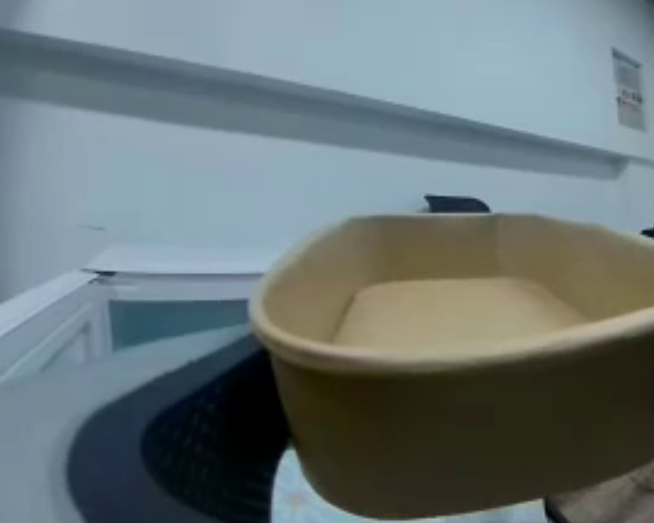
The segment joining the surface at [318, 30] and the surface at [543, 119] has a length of 112cm.
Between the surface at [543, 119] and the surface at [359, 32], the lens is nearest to the surface at [359, 32].
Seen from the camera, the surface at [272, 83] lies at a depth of 114cm.
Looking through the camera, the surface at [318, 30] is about 110cm away.
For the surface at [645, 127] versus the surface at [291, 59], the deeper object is the surface at [645, 127].
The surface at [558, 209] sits 167cm from the camera.
